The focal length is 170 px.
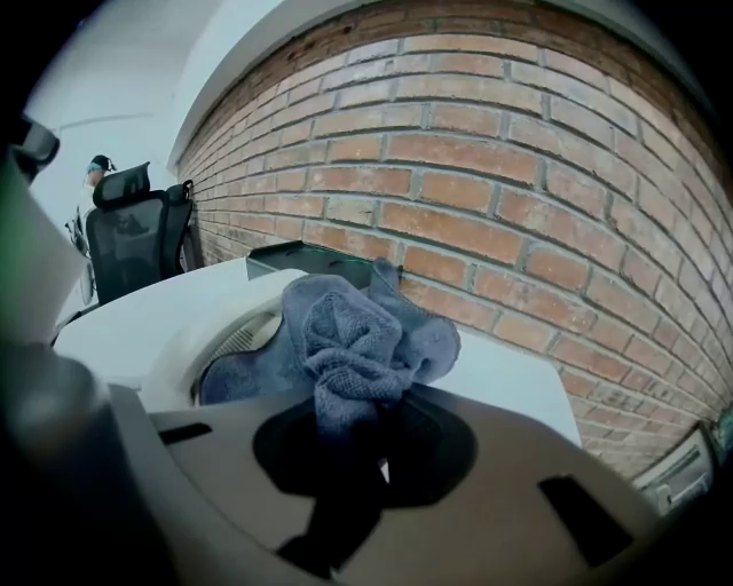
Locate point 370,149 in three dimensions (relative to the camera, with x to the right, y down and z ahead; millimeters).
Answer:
(0, -250, 252)

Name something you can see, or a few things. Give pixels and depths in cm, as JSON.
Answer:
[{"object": "cloth", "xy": [356, 332], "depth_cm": 8.5}]

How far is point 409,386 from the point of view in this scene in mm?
85

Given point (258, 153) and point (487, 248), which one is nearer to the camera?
point (487, 248)

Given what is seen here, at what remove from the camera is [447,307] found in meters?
0.284

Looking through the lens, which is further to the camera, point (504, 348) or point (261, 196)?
point (261, 196)

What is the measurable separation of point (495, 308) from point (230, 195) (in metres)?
0.901

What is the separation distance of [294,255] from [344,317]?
0.888ft

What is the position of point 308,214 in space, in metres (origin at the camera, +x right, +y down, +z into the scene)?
(-0.140, -0.177, 0.363)

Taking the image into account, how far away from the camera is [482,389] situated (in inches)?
7.18

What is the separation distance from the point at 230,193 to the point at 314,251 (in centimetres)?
55.5

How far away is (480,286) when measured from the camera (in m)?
0.247

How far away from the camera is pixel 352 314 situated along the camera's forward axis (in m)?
0.089

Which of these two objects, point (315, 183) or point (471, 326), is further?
point (315, 183)

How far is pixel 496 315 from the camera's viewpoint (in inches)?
9.70

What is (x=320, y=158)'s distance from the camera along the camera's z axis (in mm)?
302

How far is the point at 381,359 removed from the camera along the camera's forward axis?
0.274ft

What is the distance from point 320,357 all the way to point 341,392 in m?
0.019
